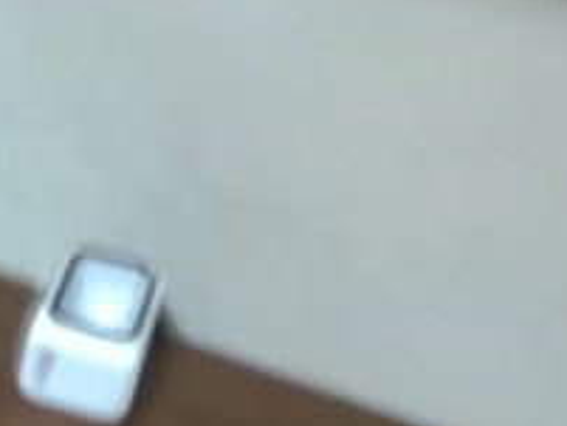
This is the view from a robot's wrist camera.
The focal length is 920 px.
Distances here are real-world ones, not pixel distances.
The vector from the spot at pixel (354, 69) to the spot at pixel (407, 368) has a length of 258 mm.
The distance between the lens and the spot at pixel (139, 311) is 697 mm.
In this image, the depth of the spot at pixel (354, 69) is roughly 720 mm.
Relative to the camera, the spot at pixel (441, 88) sits at a depth of 714 mm.
The spot at pixel (458, 148) appears at a camera distance of 727 mm.
The distance of the spot at pixel (458, 148) from the spot at pixel (362, 57) is about 100 mm.
Relative to the camera, the spot at pixel (483, 193) sits at a depth of 735 mm.
